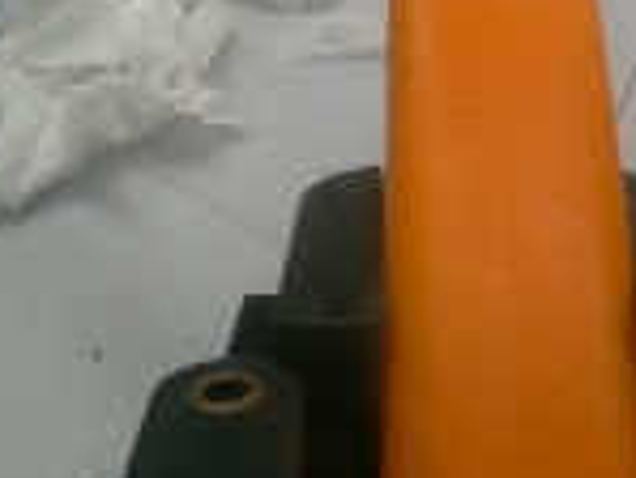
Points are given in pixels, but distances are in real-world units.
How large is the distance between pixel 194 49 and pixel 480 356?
0.657 feet

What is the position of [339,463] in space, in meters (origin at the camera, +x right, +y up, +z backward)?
(0.002, -0.019, -0.079)

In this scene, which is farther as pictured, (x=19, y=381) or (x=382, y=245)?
(x=19, y=381)

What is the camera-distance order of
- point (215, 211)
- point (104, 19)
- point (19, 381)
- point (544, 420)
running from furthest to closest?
point (104, 19)
point (215, 211)
point (19, 381)
point (544, 420)

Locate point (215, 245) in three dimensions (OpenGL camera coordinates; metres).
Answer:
(-0.024, -0.001, -0.230)

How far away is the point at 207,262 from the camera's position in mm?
226

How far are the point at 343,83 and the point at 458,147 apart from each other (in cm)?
17.9

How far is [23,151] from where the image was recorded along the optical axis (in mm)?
244

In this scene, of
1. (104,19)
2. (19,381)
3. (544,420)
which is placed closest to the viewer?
(544,420)

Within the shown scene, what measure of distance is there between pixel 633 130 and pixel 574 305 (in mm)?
168

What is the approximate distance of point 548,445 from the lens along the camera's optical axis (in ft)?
0.241

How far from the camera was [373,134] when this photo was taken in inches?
9.69

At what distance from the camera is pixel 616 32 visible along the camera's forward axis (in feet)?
0.852

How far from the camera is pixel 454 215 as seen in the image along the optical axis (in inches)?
3.29

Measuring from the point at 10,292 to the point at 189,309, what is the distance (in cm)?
4.6

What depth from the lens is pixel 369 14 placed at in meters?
0.282

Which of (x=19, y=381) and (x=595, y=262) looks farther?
(x=19, y=381)

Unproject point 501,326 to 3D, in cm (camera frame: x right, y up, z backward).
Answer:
(1.6, -0.7, -7.8)

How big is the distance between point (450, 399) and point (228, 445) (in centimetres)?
2.0

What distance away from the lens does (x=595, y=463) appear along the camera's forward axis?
73 mm

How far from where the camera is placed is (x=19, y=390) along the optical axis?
8.29 inches

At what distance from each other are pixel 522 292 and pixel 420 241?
0.41 inches
